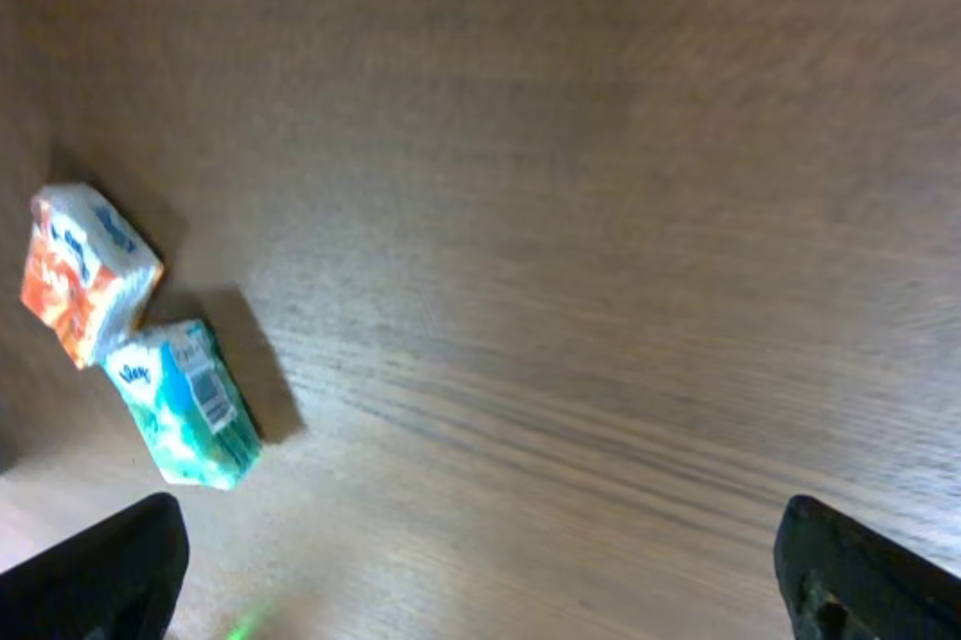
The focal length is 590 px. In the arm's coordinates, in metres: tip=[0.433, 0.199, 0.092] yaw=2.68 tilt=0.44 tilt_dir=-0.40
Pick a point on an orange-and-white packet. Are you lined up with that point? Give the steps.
Orange-and-white packet: pixel (92, 274)
Spot straight below the gripper: (612, 301)
Error right in the image ≈ -0.211 m
Error up in the image ≈ -0.018 m, after correcting for the viewing angle (in raw pixels, the point is above the landing spot)
Image right, in the arm's axes = (cos(yaw), sin(yaw)) = (cos(2.68), sin(2.68)) = (-0.895, 0.445)
Image up, in the arm's axes = (-sin(yaw), cos(yaw)) = (-0.445, -0.895)
Move = error right × image right + error up × image up = -0.211 × (-0.895, 0.445) + (-0.018) × (-0.445, -0.895) = (0.197, -0.078) m
New position = tip + move = (0.433, 0.199) + (0.197, -0.078) = (0.630, 0.121) m
Length of the move = √(0.197² + (-0.078)²) = 0.212 m
Lined up (within 0.02 m)? 0.212 ≥ 0.02, so no
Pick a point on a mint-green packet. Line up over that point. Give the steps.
Mint-green packet: pixel (167, 373)
Spot straight below the gripper: (612, 301)
Error right in the image ≈ -0.175 m
Error up in the image ≈ -0.056 m
Image right, in the arm's axes = (cos(yaw), sin(yaw)) = (cos(2.68), sin(2.68)) = (-0.895, 0.445)
Image up, in the arm's axes = (-sin(yaw), cos(yaw)) = (-0.445, -0.895)
Move = error right × image right + error up × image up = -0.175 × (-0.895, 0.445) + (-0.056) × (-0.445, -0.895) = (0.182, -0.028) m
New position = tip + move = (0.433, 0.199) + (0.182, -0.028) = (0.615, 0.171) m
Length of the move = √(0.182² + (-0.028)²) = 0.184 m
Lined up before moving (within 0.02 m)? 0.184 ≥ 0.02, so no
